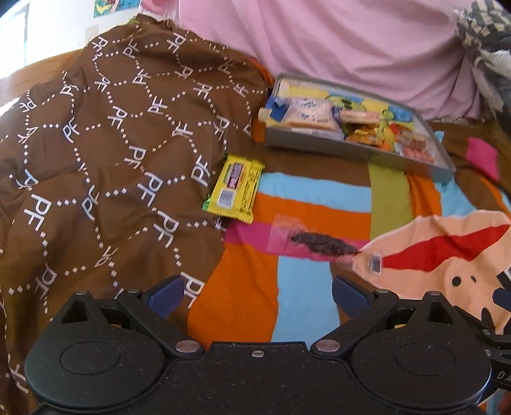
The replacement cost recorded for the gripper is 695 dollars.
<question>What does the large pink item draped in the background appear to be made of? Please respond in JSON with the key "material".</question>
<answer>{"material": "fabric"}</answer>
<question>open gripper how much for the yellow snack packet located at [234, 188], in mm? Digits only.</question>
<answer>50</answer>
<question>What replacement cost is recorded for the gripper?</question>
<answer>695 dollars</answer>
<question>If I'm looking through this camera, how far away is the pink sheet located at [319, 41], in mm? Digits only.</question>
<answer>420</answer>
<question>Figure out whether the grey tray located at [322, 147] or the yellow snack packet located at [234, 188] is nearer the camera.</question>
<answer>yellow snack packet</answer>
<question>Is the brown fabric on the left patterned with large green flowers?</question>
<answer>No, the brown fabric is patterned with white lettering and dotted lines.</answer>
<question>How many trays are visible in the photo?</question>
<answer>There is one tray visible in the photo.</answer>
